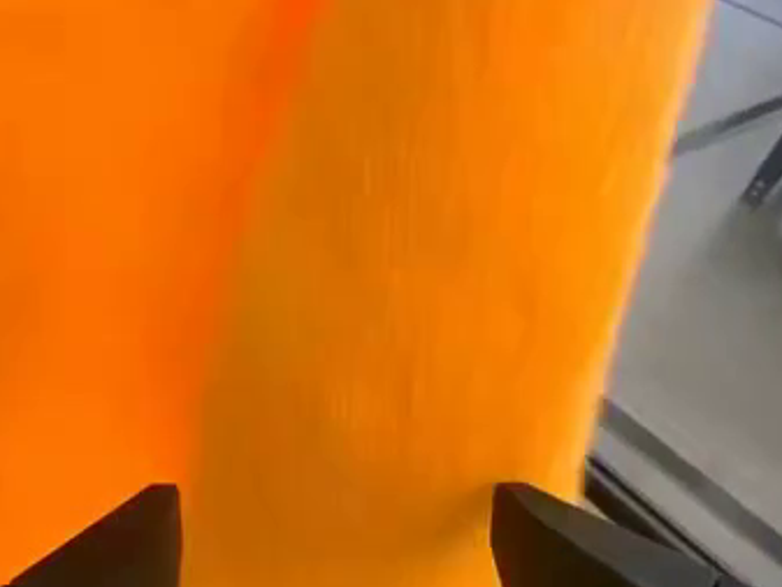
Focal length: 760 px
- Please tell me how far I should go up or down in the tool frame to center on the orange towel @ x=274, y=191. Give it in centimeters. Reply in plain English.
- To line the gripper up with the orange towel in its own frame, it must move 4.4 centimetres up.
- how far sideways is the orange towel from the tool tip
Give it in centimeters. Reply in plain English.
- The left/right displacement of the orange towel relative to the tool tip is 1.2 centimetres to the left.
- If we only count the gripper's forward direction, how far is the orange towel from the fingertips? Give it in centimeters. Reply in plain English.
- Projected onto the approach axis, the distance from the fingertips to the orange towel comes to 1.5 centimetres.
